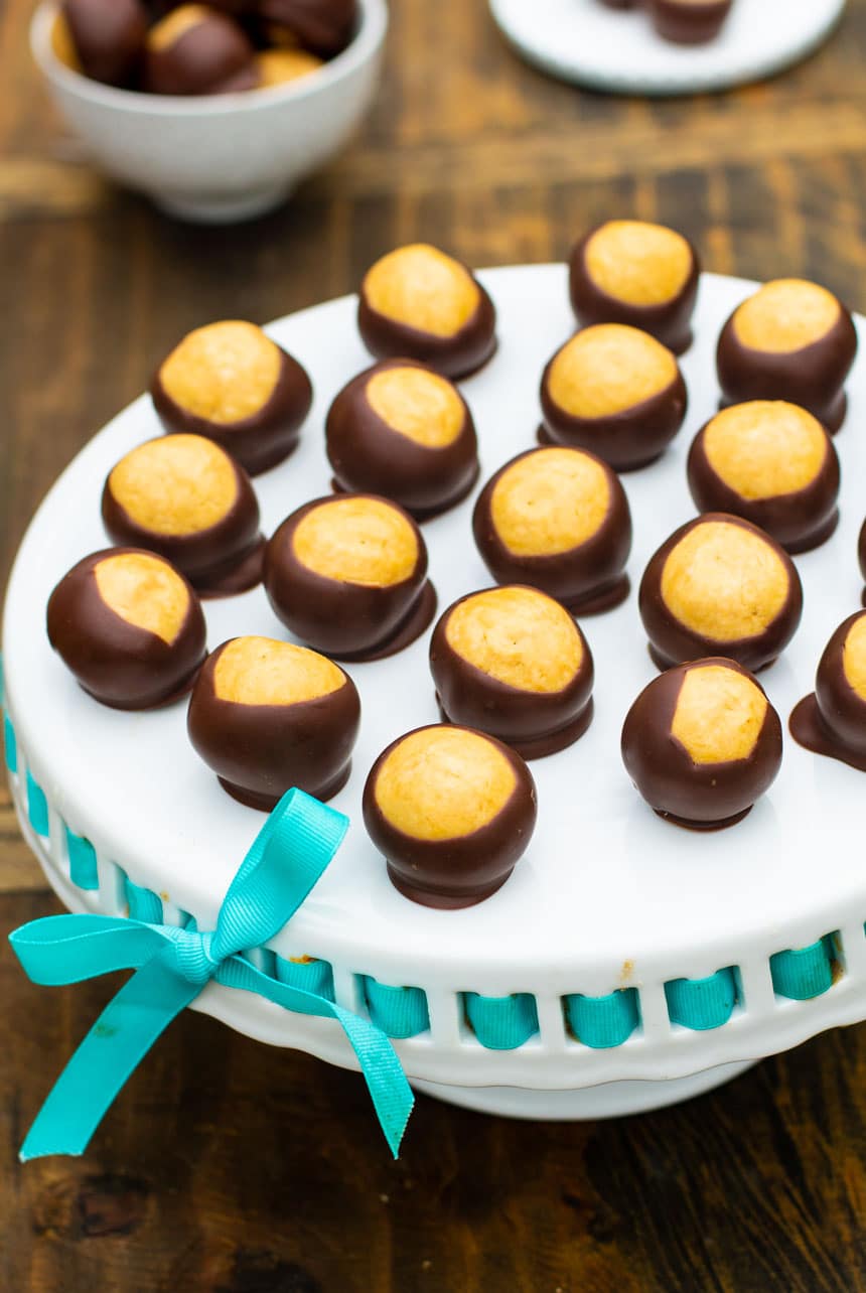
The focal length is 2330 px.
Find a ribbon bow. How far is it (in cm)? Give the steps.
Pixel: (187, 973)
Opposite edges: (21, 1151), (346, 829)
Size in the image = sqrt((346 - 21)^2 + (1151 - 829)^2) = 458 px
Actual size: about 8.3 cm
Depth = focal length * actual size / size in the image = 2330 * 8.3 / 458 = 42.2 cm
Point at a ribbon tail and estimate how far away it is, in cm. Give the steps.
Pixel: (108, 1059)
Opposite edges: (27, 1160), (169, 951)
Size in the image = sqrt((169 - 27)^2 + (1160 - 951)^2) = 253 px
Actual size: about 4.7 cm
Depth = focal length * actual size / size in the image = 2330 * 4.7 / 253 = 43.3 cm
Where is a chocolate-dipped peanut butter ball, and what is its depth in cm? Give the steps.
Pixel: (449, 814)
Opposite edges: (441, 727), (458, 906)
Size in the image = sqrt((458 - 441)^2 + (906 - 727)^2) = 180 px
Actual size: about 3.2 cm
Depth = focal length * actual size / size in the image = 2330 * 3.2 / 180 = 41.4 cm
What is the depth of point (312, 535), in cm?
44.9
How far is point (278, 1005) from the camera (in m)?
0.420
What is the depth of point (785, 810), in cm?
42.3
